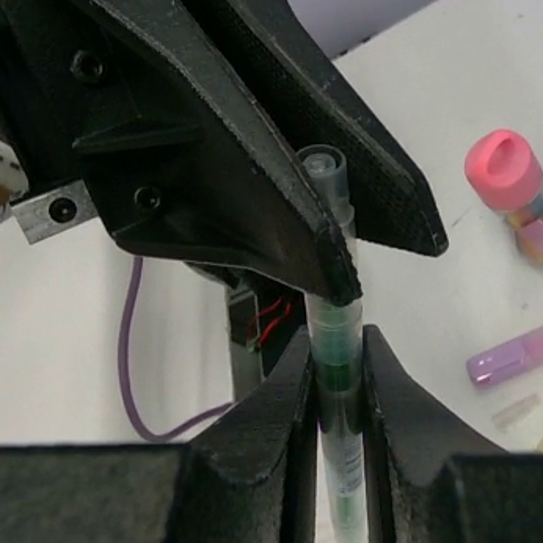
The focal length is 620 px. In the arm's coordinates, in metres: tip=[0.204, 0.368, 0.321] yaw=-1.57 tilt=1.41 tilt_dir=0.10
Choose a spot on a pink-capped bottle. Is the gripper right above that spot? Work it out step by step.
Pink-capped bottle: pixel (504, 174)
Spot straight below the gripper: (342, 320)
Offset right in the image ≈ -0.003 m
Offset up in the image ≈ 0.155 m
Image right, in the arm's axes = (cos(yaw), sin(yaw)) = (cos(-1.57), sin(-1.57)) = (0.001, -1.000)
Image up, in the arm's axes = (-sin(yaw), cos(yaw)) = (1.000, 0.001)
Move = offset right · image right + offset up · image up = -0.003 · (0.001, -1.000) + 0.155 · (1.000, 0.001) = (0.155, 0.003) m
Goal = tip + move = (0.204, 0.368) + (0.155, 0.003) = (0.359, 0.371) m
Length of the move = √(0.155² + 0.003²) = 0.155 m
Lined up (within 0.02 m)? 0.155 ≥ 0.02, so no
